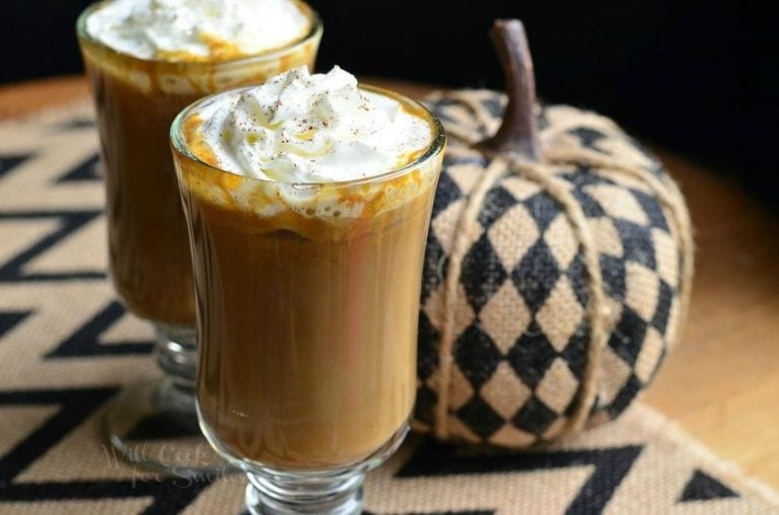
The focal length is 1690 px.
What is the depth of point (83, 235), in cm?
70.7
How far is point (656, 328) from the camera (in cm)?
55.4
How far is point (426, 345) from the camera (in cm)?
54.1
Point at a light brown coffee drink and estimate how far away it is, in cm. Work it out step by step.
Location: (307, 304)
Opposite edges: (301, 468), (374, 91)
Apparent span = √((374 − 301)² + (468 − 91)²) = 384 px
Physical span ≈ 10.7 cm
Depth = focal length × physical span ÷ apparent span = 1690 × 10.7 ÷ 384 = 47.1 cm
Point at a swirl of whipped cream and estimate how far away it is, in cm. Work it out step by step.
Location: (312, 131)
Opposite edges: (201, 129), (430, 131)
Apparent span = √((430 − 201)² + (131 − 129)²) = 229 px
Physical span ≈ 6.2 cm
Depth = focal length × physical span ÷ apparent span = 1690 × 6.2 ÷ 229 = 45.8 cm
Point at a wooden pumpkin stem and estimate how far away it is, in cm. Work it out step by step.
Location: (517, 92)
Opposite edges: (511, 19), (519, 155)
Apparent span = √((519 − 511)² + (155 − 19)²) = 136 px
Physical span ≈ 4.5 cm
Depth = focal length × physical span ÷ apparent span = 1690 × 4.5 ÷ 136 = 55.9 cm
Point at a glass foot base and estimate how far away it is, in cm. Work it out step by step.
Location: (161, 429)
Opposite edges: (122, 391), (213, 477)
Apparent span = √((213 − 122)² + (477 − 391)²) = 125 px
Physical span ≈ 4.3 cm
Depth = focal length × physical span ÷ apparent span = 1690 × 4.3 ÷ 125 = 58.1 cm
